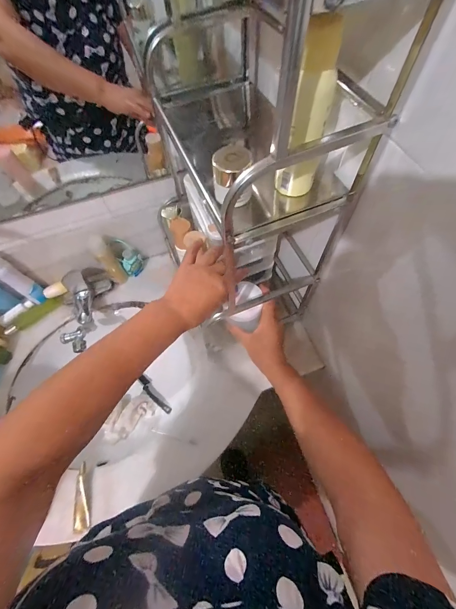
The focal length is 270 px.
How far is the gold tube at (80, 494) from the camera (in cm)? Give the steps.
Opposite edges: (82, 464), (81, 534)
Actual size ≈ 12.5 cm
Size in pixels = √((82 - 81)² + (534 - 464)²) = 70 px
Depth = focal length · actual size / size in pixels = 270 · 12.5 / 70 = 48.2 cm
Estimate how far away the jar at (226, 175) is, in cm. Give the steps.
Opposite edges: (236, 142), (236, 207)
Actual size ≈ 7.0 cm
Size in pixels = 207 - 142 = 65 px
Depth = focal length · actual size / size in pixels = 270 · 7.0 / 65 = 29.1 cm
